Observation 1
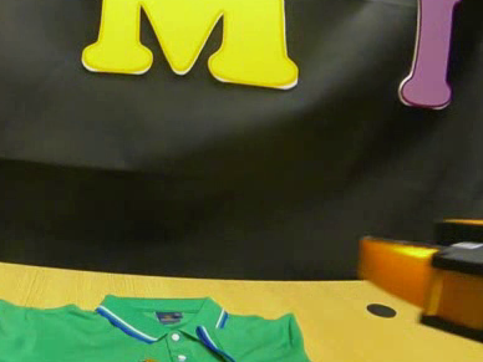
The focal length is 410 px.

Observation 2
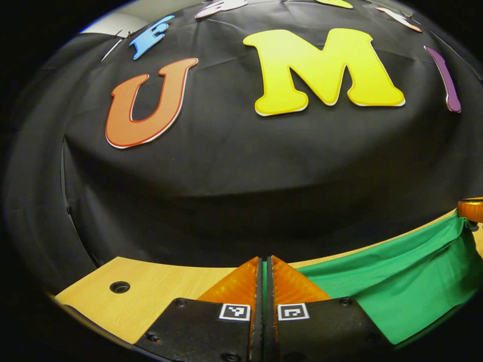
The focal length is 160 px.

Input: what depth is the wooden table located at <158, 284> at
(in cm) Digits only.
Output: 23.6
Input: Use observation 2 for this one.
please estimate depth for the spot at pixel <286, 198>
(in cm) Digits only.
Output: 29.1
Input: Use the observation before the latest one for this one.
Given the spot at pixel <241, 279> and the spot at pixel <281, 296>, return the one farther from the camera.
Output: spot at pixel <241, 279>
